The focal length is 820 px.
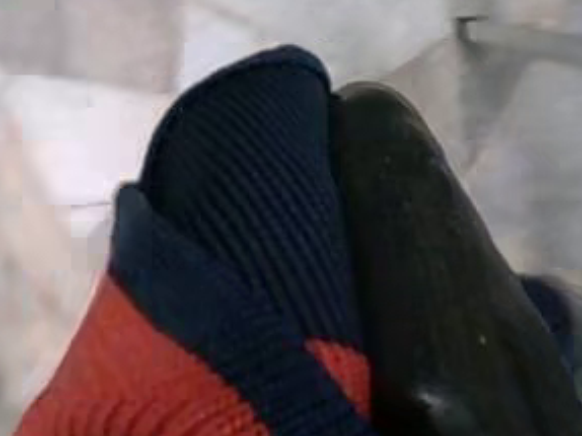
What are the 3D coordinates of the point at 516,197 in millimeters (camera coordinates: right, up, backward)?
(213, 19, -777)

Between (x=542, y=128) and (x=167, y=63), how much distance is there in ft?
1.223

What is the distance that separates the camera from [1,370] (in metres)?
0.706

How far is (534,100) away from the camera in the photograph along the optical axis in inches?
31.73

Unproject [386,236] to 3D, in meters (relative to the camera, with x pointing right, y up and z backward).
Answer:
(0.008, -0.001, -0.066)

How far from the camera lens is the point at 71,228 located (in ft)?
2.482

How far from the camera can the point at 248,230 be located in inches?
2.45

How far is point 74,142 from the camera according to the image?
2.580 ft

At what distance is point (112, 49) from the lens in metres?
0.817

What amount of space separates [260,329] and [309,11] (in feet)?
2.633

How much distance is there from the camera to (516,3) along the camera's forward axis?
0.839 m

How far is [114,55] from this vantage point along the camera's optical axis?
81.6 cm

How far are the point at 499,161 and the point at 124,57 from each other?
381 mm

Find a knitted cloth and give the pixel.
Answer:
(224, 341)
